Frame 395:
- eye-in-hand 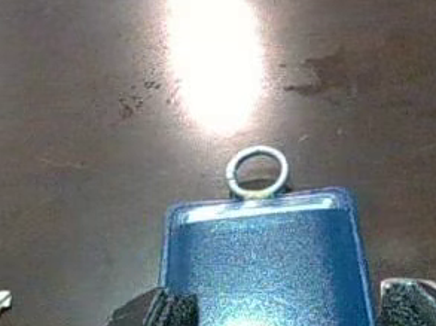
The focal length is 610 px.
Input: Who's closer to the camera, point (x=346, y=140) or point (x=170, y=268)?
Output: point (x=170, y=268)
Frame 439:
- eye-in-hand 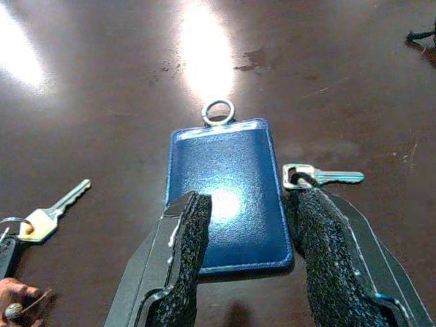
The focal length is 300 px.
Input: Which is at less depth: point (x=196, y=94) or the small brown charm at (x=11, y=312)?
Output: small brown charm at (x=11, y=312)
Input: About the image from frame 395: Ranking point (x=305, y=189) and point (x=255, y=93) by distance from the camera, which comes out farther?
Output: point (x=255, y=93)
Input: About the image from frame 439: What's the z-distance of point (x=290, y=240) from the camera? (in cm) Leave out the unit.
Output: 15
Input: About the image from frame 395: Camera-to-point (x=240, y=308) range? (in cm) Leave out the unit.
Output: 19
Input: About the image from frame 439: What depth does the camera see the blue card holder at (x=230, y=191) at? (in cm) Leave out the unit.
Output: 17
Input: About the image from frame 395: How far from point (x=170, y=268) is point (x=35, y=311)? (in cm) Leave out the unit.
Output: 5
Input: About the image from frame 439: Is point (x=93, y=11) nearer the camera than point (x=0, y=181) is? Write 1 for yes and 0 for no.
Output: 0
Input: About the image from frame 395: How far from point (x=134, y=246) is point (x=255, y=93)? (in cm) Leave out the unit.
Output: 9
